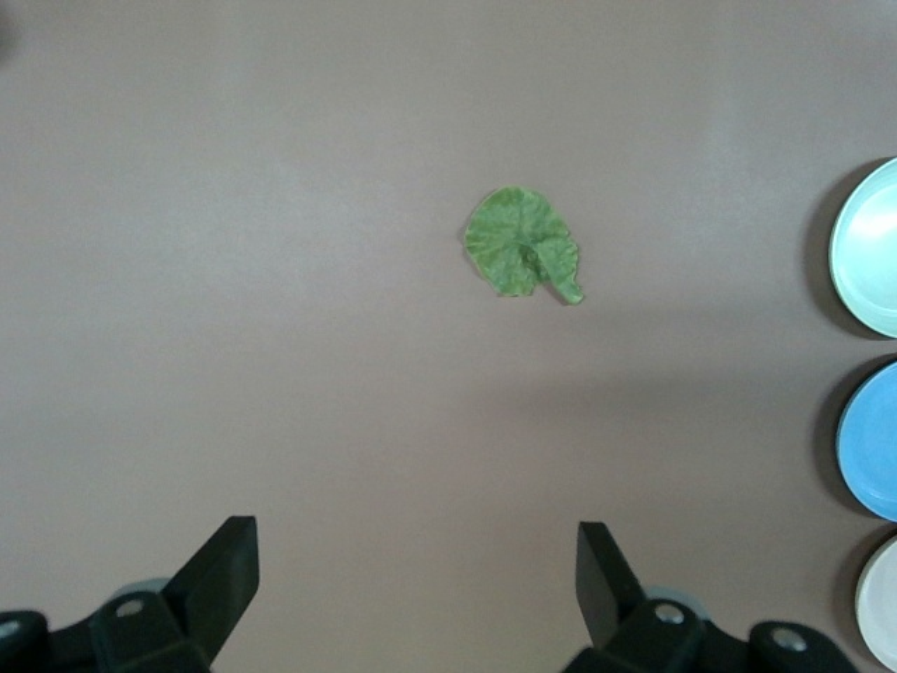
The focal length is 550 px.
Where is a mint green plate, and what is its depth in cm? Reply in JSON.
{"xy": [864, 237], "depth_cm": 58.0}
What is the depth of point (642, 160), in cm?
57.9
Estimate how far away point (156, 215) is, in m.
0.586
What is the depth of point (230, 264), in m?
0.593
